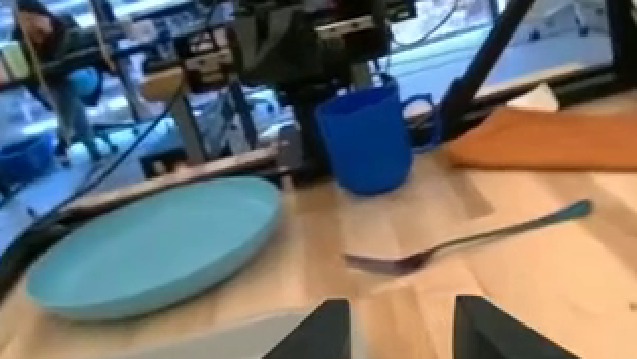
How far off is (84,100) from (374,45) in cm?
448.5

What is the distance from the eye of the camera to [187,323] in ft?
1.761

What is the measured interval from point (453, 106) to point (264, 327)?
429mm

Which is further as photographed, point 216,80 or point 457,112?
point 457,112

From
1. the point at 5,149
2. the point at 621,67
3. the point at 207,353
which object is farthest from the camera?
the point at 5,149

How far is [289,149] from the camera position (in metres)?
0.841

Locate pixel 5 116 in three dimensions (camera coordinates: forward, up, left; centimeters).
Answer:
(488.4, 45.0, 226.9)

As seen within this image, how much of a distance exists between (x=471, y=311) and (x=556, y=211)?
469mm

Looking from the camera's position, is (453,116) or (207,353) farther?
(453,116)

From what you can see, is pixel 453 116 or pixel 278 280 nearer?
pixel 278 280

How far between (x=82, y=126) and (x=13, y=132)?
574mm

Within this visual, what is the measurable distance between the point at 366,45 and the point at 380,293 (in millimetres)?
220

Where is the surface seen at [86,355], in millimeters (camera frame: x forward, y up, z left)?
(534, -144, 188)

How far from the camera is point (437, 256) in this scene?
1.722 ft

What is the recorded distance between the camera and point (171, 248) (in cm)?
69.6

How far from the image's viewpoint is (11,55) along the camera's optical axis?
454.7cm

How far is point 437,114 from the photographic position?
2.571ft

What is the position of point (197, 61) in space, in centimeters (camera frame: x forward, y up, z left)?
(60.2, 10.5, 10.8)

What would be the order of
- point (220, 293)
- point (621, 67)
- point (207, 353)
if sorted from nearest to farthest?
1. point (207, 353)
2. point (220, 293)
3. point (621, 67)

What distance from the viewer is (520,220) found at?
21.31 inches

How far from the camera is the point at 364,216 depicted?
644mm

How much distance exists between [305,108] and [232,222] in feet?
0.508

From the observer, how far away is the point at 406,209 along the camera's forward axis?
0.626m
